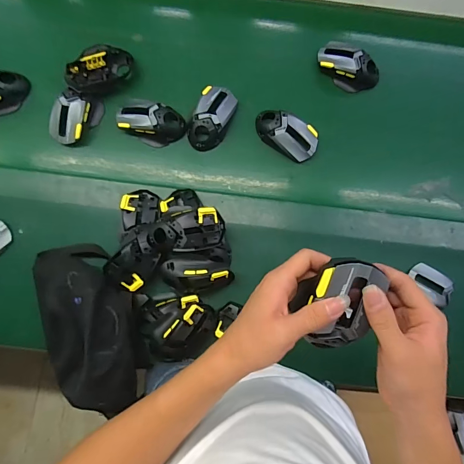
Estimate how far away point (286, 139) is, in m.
0.605
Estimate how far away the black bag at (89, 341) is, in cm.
55.2
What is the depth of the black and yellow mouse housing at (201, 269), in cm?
56.8
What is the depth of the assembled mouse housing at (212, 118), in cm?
62.3
